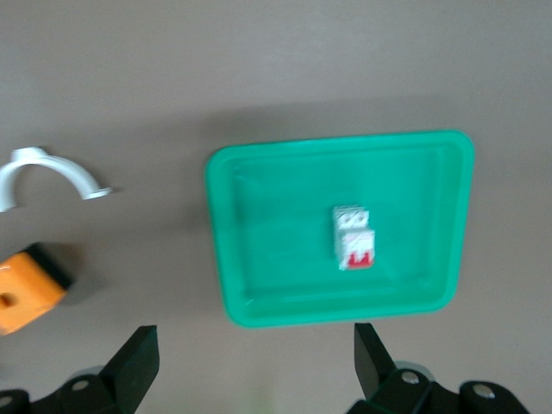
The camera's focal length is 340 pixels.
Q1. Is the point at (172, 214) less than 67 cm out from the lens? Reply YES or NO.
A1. YES

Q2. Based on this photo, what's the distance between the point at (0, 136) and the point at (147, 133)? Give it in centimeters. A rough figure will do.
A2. about 18 cm

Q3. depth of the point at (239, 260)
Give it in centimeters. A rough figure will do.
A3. about 47 cm

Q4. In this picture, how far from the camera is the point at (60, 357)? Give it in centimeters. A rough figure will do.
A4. about 52 cm

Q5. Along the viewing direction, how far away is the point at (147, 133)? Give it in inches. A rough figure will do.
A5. about 16 in

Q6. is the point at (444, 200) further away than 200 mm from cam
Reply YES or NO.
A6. YES

